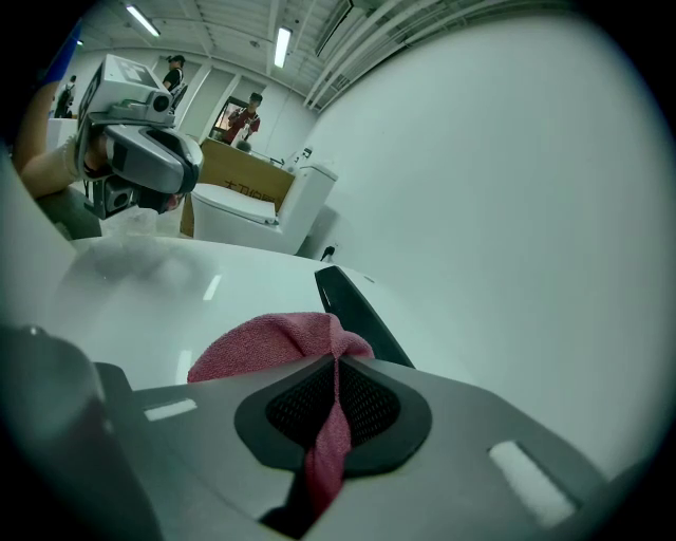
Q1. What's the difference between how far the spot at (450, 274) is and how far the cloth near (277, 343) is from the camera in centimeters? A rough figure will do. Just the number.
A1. 21

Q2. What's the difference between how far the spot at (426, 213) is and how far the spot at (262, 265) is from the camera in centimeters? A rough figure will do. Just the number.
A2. 18

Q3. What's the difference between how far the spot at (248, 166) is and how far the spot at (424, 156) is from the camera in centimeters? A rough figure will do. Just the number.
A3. 36

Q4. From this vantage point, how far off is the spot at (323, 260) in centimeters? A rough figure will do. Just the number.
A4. 72

